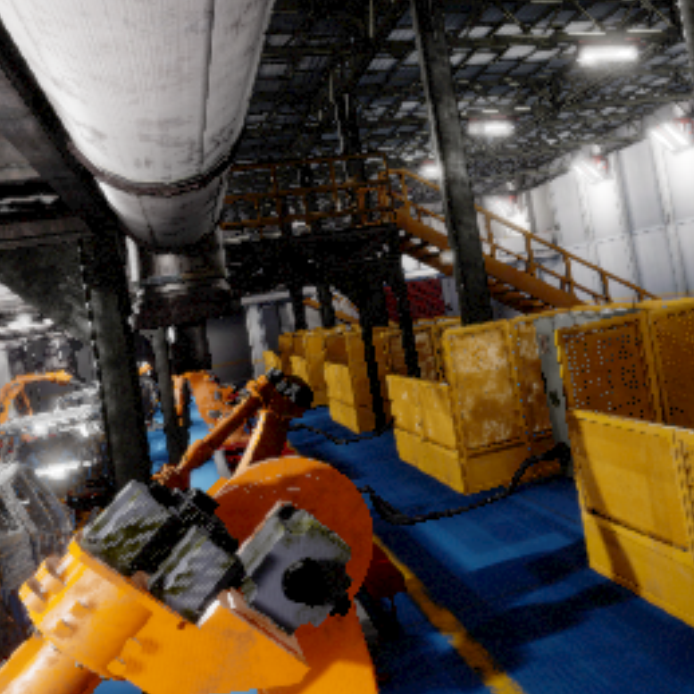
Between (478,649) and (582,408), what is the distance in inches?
93.1

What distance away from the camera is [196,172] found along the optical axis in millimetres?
2656

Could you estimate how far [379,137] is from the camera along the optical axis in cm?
3316

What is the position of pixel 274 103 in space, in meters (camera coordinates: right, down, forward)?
(-1.97, -7.36, 26.00)

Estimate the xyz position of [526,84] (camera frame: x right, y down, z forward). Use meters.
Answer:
(5.78, -8.48, 26.27)

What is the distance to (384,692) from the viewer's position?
669 cm

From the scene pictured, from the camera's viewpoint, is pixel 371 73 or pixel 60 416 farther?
pixel 371 73

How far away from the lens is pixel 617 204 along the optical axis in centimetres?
3813

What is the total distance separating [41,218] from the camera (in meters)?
5.18

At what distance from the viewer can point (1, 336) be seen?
20.5 m

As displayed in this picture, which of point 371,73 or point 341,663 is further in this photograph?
point 371,73

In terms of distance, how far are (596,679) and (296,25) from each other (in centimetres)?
1638

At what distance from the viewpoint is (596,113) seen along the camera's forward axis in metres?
33.6

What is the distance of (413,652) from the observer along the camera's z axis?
286 inches

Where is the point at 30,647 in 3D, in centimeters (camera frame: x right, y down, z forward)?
(-54, 53, 184)

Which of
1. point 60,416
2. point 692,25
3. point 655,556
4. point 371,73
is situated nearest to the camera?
point 692,25

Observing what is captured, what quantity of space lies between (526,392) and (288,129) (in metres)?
15.2

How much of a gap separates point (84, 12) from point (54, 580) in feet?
3.45

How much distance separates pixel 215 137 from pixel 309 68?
2144 cm

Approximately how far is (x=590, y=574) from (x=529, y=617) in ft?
3.06

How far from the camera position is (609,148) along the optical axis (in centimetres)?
3838

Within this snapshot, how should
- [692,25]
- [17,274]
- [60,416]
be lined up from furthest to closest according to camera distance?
[60,416] → [692,25] → [17,274]

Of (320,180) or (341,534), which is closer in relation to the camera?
(341,534)
